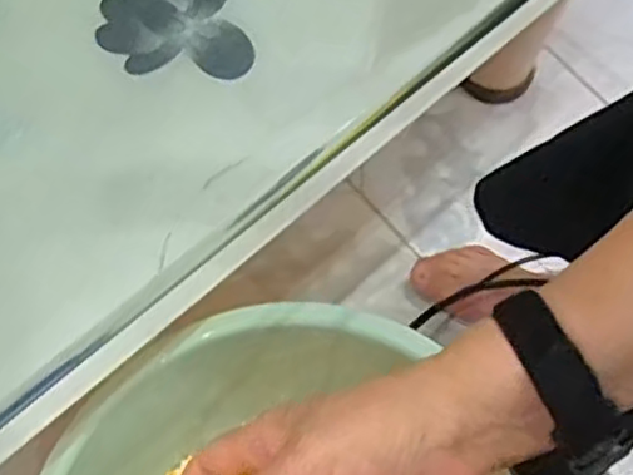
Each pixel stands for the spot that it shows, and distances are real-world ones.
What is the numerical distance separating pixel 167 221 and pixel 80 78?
0.135m

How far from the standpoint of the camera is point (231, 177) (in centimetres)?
58.2

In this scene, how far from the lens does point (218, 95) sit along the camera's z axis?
60.6 cm

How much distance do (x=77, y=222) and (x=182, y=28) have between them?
0.177 metres

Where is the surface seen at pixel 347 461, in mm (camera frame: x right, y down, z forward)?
(12, 87, 310)

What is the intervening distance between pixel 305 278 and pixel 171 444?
0.762 ft

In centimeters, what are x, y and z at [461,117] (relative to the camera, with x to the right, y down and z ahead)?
(15.9, -13.2, 90.7)

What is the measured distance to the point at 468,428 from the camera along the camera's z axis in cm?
32.1

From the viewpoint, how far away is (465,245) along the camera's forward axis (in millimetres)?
853

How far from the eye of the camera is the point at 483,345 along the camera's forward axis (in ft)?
1.076

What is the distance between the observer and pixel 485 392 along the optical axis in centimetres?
31.9

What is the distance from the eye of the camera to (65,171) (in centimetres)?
57.3

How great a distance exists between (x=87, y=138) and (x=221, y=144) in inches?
3.81

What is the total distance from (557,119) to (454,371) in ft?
2.189

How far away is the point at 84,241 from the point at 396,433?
0.324 m

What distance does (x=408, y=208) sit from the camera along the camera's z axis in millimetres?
862

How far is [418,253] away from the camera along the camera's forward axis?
84.5 cm

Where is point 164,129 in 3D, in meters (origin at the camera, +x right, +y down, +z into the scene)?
(-0.111, -0.078, 0.592)
